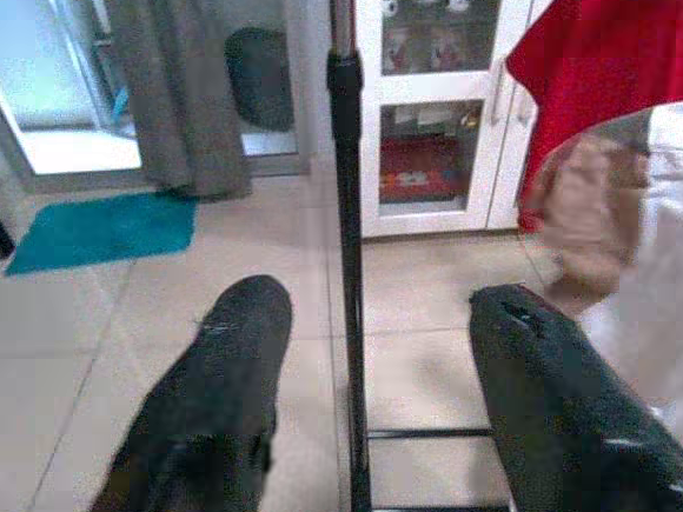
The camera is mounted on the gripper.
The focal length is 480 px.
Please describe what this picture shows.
The picture shows a gripper's two dark fingers on either side of an upright pole in a room with a tiled floor, with a glass-fronted white cabinet, a curtain and a teal mat in the background and a blurred hand near red cloth on the right.
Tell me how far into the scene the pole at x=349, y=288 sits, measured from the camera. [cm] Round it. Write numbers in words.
fifty-four centimetres
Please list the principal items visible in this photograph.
Visible are two dark gripper fingers, a vertical pole, a teal mat, a grey curtain, a white cabinet with glass panels, and red fabric.
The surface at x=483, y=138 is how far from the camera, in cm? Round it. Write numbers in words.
one hundred nine centimetres
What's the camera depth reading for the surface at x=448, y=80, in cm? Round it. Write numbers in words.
one hundred one centimetres
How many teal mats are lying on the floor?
One teal mat.
